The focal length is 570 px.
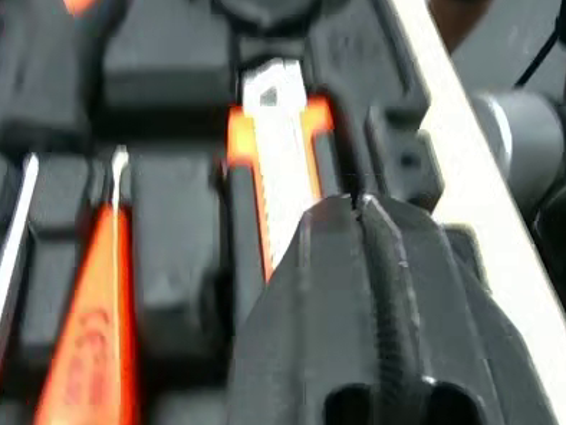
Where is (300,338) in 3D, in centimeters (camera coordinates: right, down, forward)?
(0.2, 1.4, 6.1)

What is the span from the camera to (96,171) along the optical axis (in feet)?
0.39

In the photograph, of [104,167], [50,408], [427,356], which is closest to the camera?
[427,356]

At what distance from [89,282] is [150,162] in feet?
0.09

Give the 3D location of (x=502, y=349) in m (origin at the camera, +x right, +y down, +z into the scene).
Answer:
(0.024, 0.015, 0.060)

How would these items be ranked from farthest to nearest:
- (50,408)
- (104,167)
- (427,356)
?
(104,167)
(50,408)
(427,356)

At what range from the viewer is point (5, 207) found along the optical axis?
0.11 meters

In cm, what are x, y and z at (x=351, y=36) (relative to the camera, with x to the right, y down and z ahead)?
(1.7, -4.4, 14.1)

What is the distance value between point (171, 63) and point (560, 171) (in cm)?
27.0

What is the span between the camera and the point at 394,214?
0.08m

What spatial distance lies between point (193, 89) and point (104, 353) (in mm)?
70

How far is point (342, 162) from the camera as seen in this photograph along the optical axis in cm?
12.7

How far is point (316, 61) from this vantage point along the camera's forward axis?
13.8cm

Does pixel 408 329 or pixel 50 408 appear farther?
pixel 50 408

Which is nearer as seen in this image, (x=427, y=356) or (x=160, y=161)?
(x=427, y=356)

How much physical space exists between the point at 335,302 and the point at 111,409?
48mm

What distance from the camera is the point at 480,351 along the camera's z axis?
5.9 centimetres

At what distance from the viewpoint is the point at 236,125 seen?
0.13 metres

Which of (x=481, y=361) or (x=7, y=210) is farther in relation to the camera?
(x=7, y=210)

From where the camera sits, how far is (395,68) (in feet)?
0.44

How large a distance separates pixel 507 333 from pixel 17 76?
11.8cm

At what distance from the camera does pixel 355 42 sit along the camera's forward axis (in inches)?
5.52

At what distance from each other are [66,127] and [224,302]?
0.06 m
